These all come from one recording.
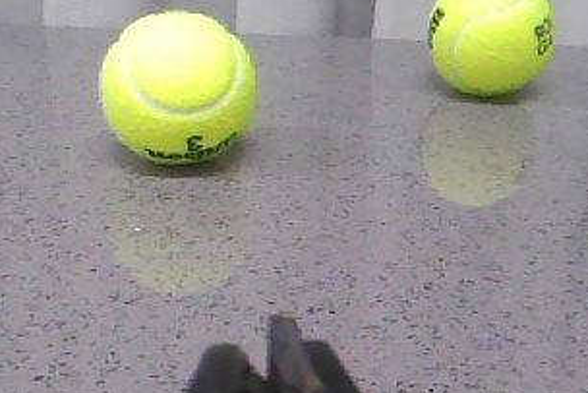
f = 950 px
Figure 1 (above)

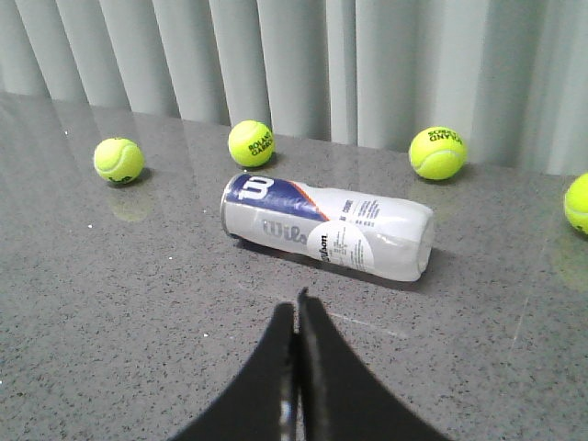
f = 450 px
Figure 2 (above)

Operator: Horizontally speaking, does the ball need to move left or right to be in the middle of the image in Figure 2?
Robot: left
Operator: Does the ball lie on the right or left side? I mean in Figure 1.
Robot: left
